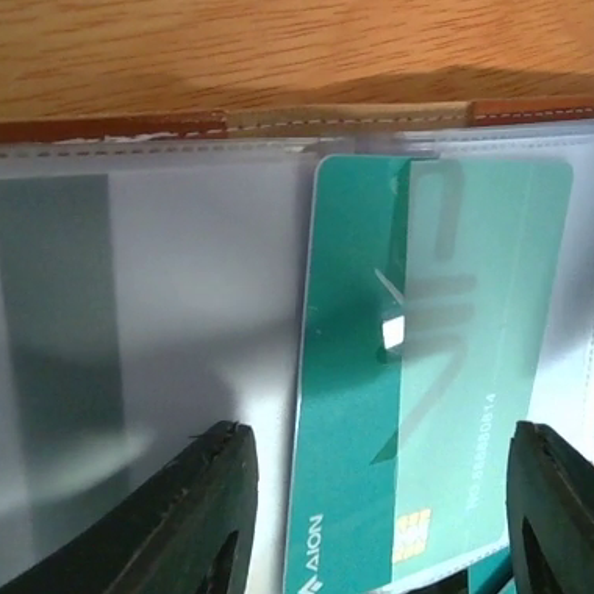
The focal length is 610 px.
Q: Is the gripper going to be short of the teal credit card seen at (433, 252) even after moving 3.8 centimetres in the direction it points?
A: No.
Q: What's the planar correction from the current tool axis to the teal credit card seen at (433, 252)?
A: Right by 0.8 centimetres; up by 2.4 centimetres.
